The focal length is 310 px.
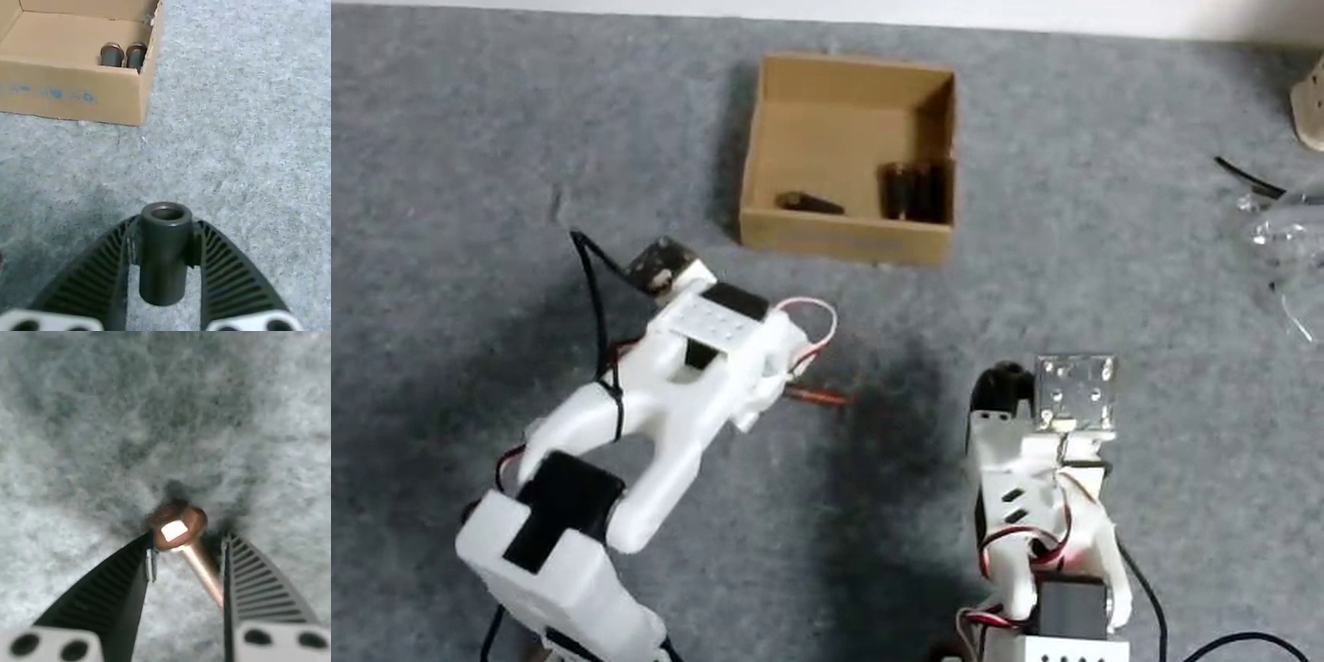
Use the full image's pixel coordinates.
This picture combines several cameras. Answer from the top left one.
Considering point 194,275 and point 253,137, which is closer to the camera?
point 194,275

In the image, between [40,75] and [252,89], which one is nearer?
[40,75]

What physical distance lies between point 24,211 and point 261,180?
0.518 ft

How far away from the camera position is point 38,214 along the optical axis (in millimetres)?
200

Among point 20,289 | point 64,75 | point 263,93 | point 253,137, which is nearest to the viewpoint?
point 20,289

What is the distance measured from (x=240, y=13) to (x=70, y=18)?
184 mm

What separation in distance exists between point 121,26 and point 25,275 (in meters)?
0.252

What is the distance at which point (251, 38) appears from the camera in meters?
0.320

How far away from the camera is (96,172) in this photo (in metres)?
0.219

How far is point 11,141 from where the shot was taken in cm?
23.5

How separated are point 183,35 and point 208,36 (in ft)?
0.087

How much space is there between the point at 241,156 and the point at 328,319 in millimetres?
115

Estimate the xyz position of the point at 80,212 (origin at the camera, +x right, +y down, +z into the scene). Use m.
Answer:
(-0.053, 0.030, 0.201)

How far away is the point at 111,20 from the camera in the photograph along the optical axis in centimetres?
32.9

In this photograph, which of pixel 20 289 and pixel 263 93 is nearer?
pixel 20 289

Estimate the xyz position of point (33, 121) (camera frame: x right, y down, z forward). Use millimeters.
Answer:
(-101, -34, 246)

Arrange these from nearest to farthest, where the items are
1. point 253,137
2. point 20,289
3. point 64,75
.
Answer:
point 20,289 → point 64,75 → point 253,137

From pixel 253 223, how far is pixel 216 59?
0.565 ft

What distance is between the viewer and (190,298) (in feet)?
0.562

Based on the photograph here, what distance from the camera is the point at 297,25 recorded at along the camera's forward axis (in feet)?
1.108

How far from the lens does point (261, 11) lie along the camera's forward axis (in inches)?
13.89

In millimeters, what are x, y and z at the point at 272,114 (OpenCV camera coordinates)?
(89, -42, 255)

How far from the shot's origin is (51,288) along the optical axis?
8.4cm
